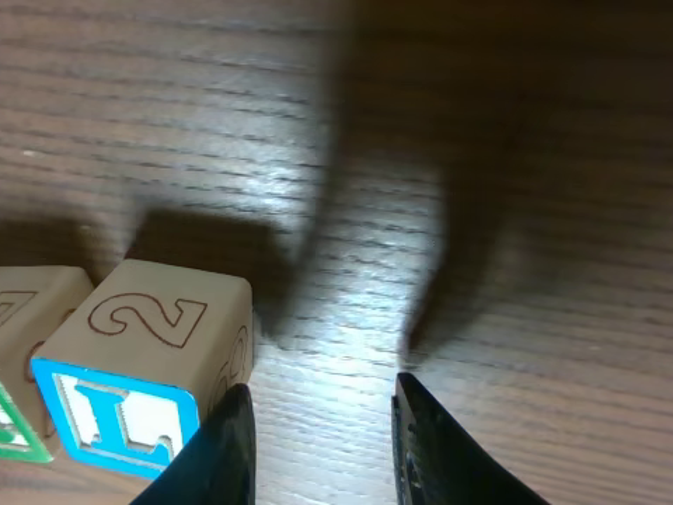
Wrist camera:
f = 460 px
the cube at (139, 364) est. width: 1.8 inches
